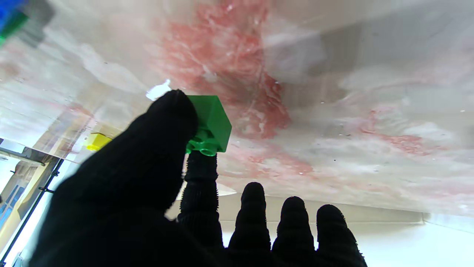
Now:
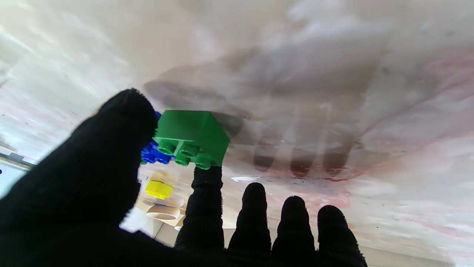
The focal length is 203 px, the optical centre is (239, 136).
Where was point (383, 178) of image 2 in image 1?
[301, 18]
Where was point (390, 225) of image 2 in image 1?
[347, 151]
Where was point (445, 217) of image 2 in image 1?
[406, 114]
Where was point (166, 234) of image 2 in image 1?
hidden
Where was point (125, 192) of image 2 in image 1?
on the gripper
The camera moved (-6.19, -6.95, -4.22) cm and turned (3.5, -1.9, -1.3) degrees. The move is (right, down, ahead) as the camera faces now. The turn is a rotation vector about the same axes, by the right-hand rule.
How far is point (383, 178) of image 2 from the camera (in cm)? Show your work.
Match in image 1: (301, 18)
Lens distortion: small
Corrected for the turn = (301, 18) rotated by (-3.5, 1.9, 1.3) degrees = (309, 34)
Parallax in y = 34 - 178 = -144 px
Pixels from centre = 34 - 136 = -102 px
Depth = (focal length * move down - pixels from centre * move ahead) / parallax = (203 * (-6.95) - (-102) * (-4.22)) / (-144) = (-1410.85 - 430.44) / (-144) = -1841.29 / (-144) = 12.8 cm
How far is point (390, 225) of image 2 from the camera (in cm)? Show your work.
Match in image 1: (347, 151)
Lens distortion: small
Corrected for the turn = (347, 151) rotated by (-3.5, 1.9, 1.3) degrees = (356, 167)
Parallax in y = 167 - 225 = -58 px
Pixels from centre = 167 - 136 = 31 px
Depth = (focal length * move down - pixels from centre * move ahead) / parallax = (203 * (-6.95) - 31 * (-4.22)) / (-58) = (-1410.85 - (-130.82)) / (-58) = -1280.03 / (-58) = 22.1 cm
